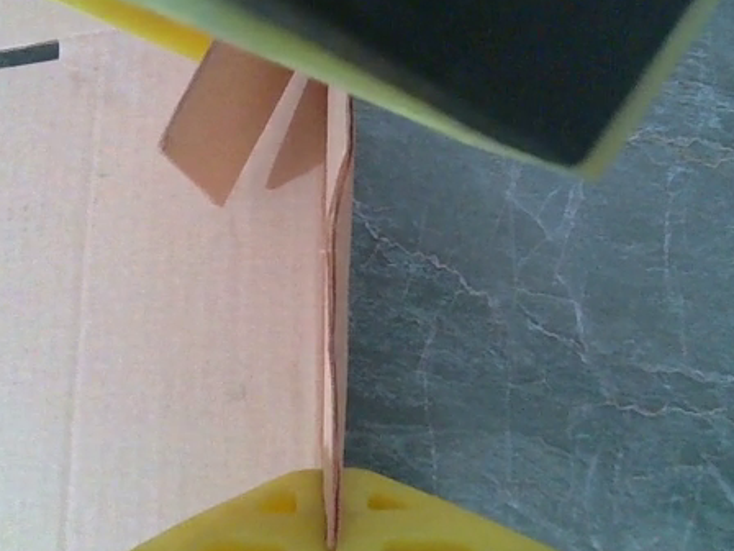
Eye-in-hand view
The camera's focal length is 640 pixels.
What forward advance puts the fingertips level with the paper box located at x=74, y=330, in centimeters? 4 centimeters.
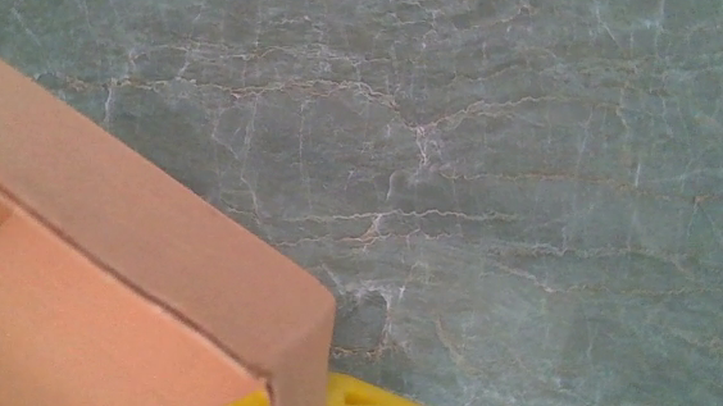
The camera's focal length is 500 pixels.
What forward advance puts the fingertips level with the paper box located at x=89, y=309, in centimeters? 10 centimeters.
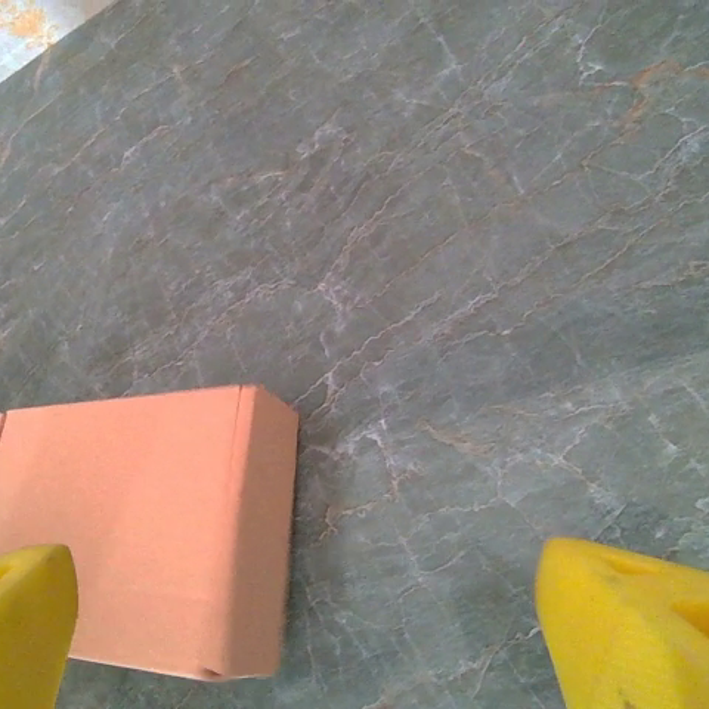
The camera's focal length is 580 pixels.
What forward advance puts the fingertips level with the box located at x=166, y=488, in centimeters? 10 centimeters.
